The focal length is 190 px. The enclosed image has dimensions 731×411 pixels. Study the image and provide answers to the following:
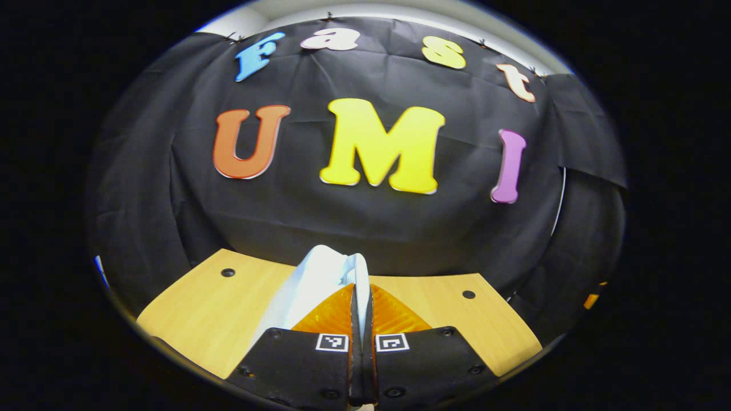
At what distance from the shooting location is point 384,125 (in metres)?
0.465

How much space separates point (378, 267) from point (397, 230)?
165 mm

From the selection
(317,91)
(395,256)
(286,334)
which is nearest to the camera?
(286,334)

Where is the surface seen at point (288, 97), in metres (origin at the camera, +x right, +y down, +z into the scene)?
(-0.239, -0.386, 0.427)

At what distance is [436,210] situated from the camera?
1.723ft

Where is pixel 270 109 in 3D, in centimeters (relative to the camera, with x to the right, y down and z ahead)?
(-29.8, -35.1, 43.4)

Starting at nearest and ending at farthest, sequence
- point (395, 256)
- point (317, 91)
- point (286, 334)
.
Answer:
point (286, 334) < point (317, 91) < point (395, 256)

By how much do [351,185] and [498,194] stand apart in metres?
0.504

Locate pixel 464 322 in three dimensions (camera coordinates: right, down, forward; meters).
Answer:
(0.283, 0.375, 0.357)

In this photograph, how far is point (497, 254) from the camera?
57.5cm

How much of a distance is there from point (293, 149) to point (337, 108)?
190 millimetres

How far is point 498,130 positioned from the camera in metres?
0.466

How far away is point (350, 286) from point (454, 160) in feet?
1.695

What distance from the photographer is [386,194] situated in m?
0.512

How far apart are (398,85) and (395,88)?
1.7cm

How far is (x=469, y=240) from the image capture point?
557 millimetres

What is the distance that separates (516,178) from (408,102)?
0.495 m

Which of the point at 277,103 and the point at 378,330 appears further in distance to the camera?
the point at 277,103

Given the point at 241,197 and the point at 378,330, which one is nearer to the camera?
the point at 378,330

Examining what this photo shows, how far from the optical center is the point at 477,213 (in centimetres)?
52.9

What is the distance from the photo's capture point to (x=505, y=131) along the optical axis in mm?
462

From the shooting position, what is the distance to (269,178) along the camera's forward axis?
495 mm
